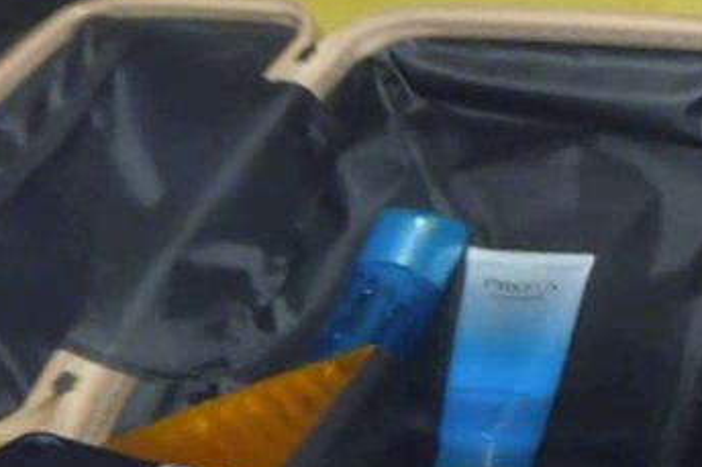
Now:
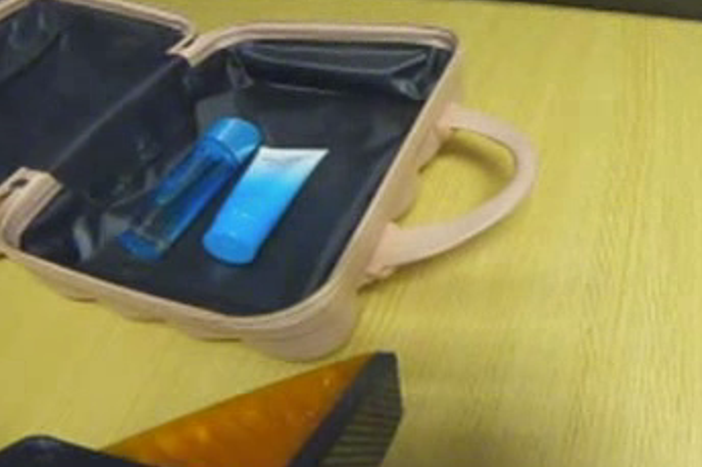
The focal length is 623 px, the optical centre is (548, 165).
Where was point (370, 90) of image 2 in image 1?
[648, 131]
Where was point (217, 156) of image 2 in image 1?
[402, 289]
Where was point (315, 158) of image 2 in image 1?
[577, 273]
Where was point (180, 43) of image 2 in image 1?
[292, 54]
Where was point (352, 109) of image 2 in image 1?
[611, 160]
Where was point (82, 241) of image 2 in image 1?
hidden
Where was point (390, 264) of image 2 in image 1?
out of view
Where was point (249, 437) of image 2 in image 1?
on the gripper
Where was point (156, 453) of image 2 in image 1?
on the gripper
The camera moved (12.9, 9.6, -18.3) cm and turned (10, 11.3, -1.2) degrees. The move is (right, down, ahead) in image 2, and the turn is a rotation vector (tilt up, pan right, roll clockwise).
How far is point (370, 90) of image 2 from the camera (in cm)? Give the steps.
In image 1: (648, 131)
Lens distortion: too large to triangulate
Depth by eye ≈ 45.8 cm
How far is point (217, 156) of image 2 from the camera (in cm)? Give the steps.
In image 1: (402, 289)
Lens distortion: too large to triangulate
Depth by eye ≈ 39.1 cm
